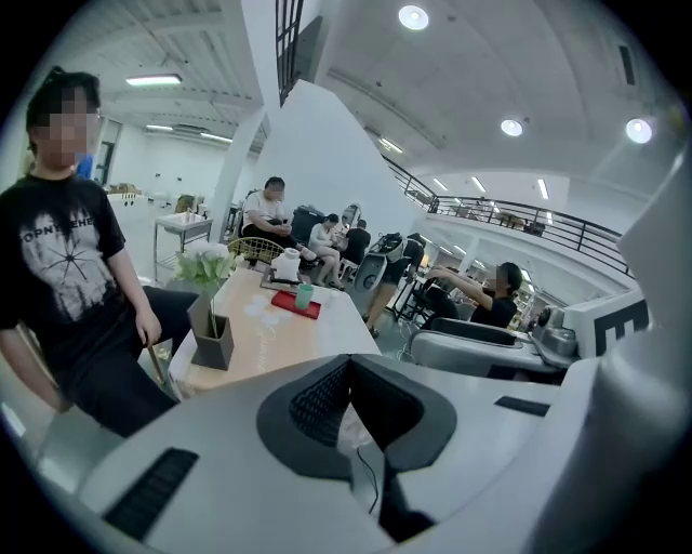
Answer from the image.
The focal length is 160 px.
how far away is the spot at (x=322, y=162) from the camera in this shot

116.1 in

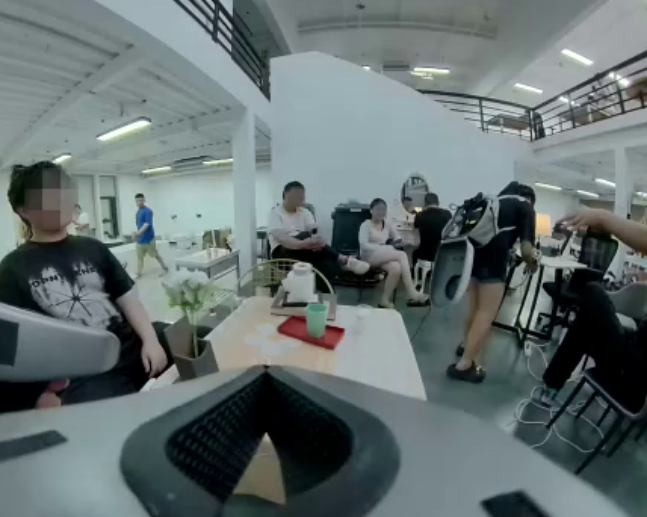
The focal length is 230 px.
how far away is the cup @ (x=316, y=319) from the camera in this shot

26.3 in

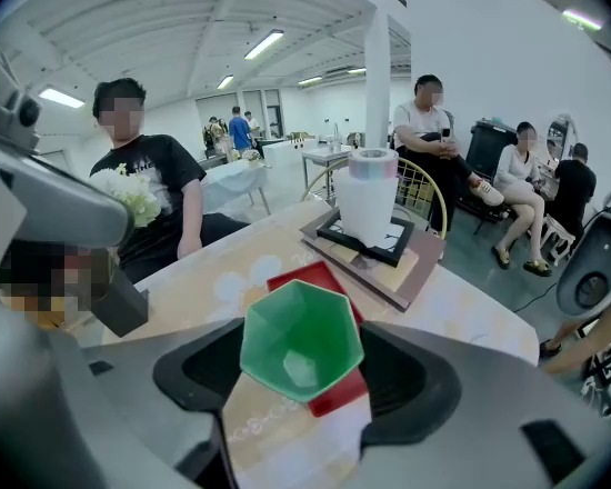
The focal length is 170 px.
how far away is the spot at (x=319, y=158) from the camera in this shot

63.9 in

